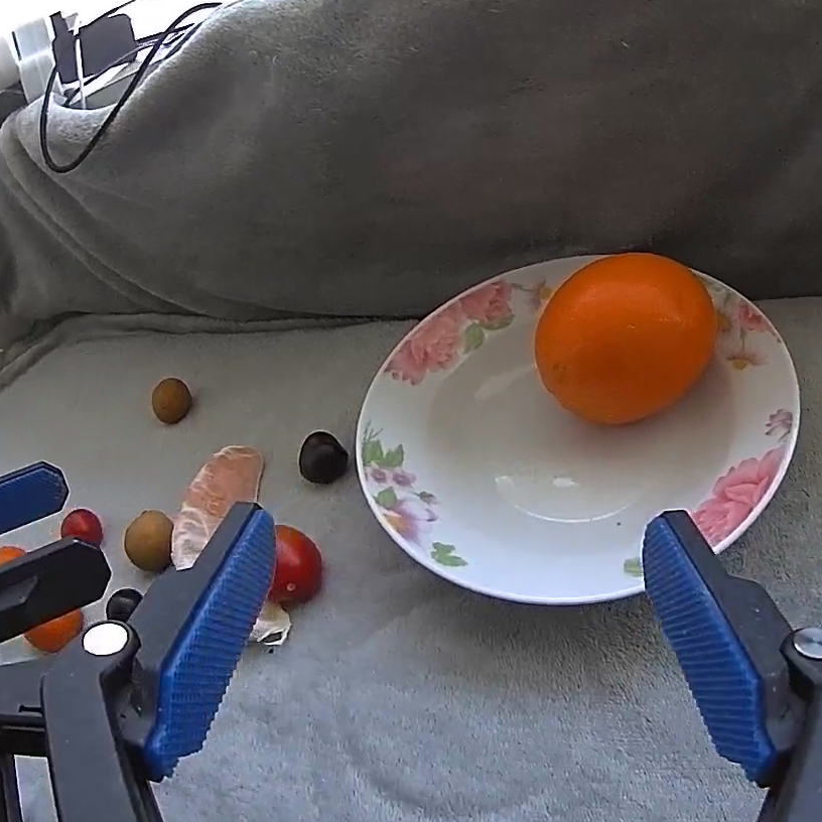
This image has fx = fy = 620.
[request] Toward which side of the frame must the flowered white plate seen at (450, 445) be moved to get to the dark fruit seen at (321, 456)? Say left or right.
[reply] Left
[request] The large orange seen at (625, 350) is where the brown fruit seen at (169, 402) needs to go. Does it have to move closer to the camera or farther from the camera?
[reply] Closer
[request] Is a gripper opening of 4 cm too small to fit around the large orange seen at (625, 350)? Answer yes or no.
[reply] Yes
